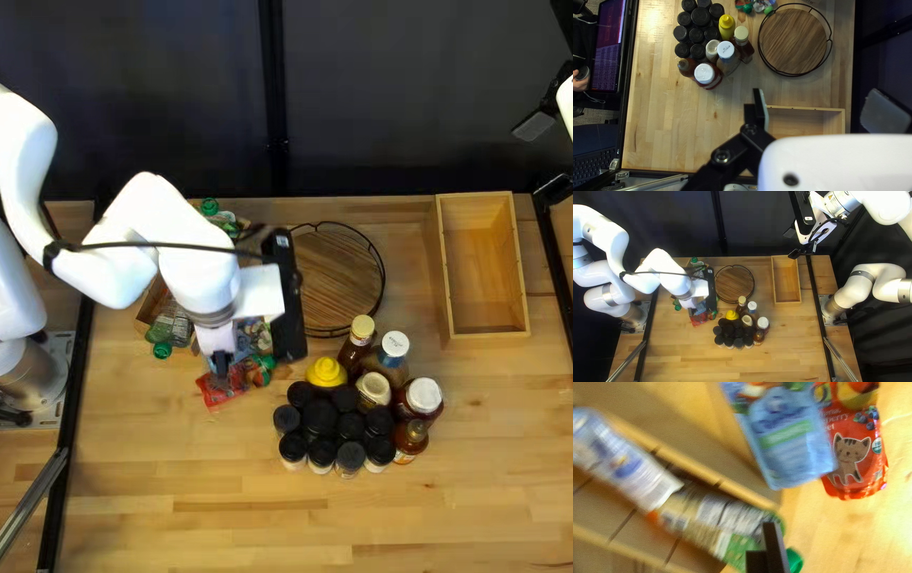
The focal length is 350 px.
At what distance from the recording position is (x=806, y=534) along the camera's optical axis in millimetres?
406

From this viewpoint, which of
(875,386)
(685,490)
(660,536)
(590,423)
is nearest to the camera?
(590,423)

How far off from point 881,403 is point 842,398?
54 mm

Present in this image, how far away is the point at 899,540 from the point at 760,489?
6.99 inches

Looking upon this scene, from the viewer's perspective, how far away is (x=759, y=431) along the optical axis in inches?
13.60

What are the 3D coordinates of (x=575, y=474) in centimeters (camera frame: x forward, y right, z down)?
(39.1, -18.9, -0.4)

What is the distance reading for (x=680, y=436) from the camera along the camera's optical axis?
1.078 feet

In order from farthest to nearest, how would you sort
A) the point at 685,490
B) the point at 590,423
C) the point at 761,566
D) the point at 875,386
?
1. the point at 685,490
2. the point at 875,386
3. the point at 590,423
4. the point at 761,566

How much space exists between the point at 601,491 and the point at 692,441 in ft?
0.448

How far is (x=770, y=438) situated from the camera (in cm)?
34.3

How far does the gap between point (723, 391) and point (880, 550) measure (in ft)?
0.819

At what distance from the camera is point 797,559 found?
32.2 centimetres

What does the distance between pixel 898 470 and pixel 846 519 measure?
75mm

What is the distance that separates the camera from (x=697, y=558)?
0.398 metres

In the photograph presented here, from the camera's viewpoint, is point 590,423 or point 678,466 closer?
point 590,423

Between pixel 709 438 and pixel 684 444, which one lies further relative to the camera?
pixel 709 438

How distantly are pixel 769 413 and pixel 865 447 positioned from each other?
0.304 feet

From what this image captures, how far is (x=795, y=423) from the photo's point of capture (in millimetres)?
337

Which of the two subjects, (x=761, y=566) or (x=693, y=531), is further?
(x=693, y=531)

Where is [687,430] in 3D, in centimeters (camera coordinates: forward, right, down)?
(34.7, -5.4, -4.5)

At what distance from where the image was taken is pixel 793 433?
34.0 centimetres

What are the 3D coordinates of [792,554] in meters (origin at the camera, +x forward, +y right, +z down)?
(0.322, 0.046, 0.072)

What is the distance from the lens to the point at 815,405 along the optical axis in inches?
12.83
